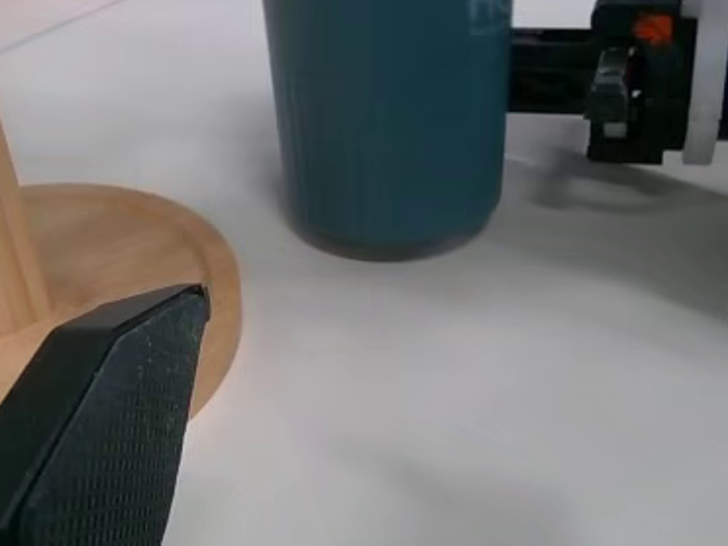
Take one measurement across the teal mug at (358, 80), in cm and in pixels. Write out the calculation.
True span: about 7.3 cm
Endpoints: (271, 80), (507, 80)
Span in the image = 507 - 271 = 236 px
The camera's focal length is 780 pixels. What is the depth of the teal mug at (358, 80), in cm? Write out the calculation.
Distance from the camera = focal length * true span / span in the image = 780 * 7.3 / 236 = 24.1 cm
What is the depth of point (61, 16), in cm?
43.2
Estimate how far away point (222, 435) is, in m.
0.193
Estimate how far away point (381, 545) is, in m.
0.169
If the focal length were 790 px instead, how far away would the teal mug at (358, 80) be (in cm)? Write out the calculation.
Distance from the camera = focal length * true span / span in the image = 790 * 7.3 / 236 = 24.4 cm
